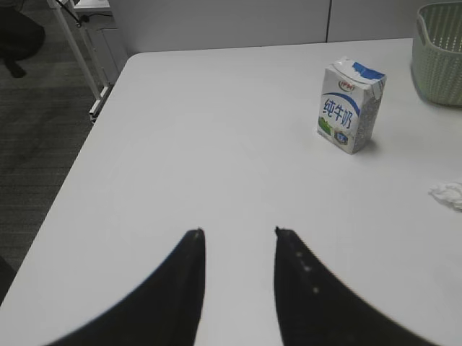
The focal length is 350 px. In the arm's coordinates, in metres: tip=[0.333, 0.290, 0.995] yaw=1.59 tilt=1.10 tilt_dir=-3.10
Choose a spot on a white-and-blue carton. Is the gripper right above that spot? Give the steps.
White-and-blue carton: pixel (349, 107)
Going straight down, the gripper lands: below the picture
Gap right in the picture: about 0.129 m
Gap up in the picture: about 0.280 m
Picture right, in the arm's axes = (cos(yaw), sin(yaw)) = (cos(1.59), sin(1.59)) = (-0.019, 1.000)
Picture up, in the arm's axes = (-sin(yaw), cos(yaw)) = (-1.000, -0.019)
Move = gap right * picture right + gap up * picture up = 0.129 * (-0.019, 1.000) + 0.280 * (-1.000, -0.019) = (-0.282, 0.124) m
New position = tip + move = (0.333, 0.290) + (-0.282, 0.124) = (0.051, 0.414) m
Length of the move = sqrt((-0.282)^2 + 0.124^2) = 0.308 m
Lined up (within 0.02 m)? 0.308 >= 0.02, so no
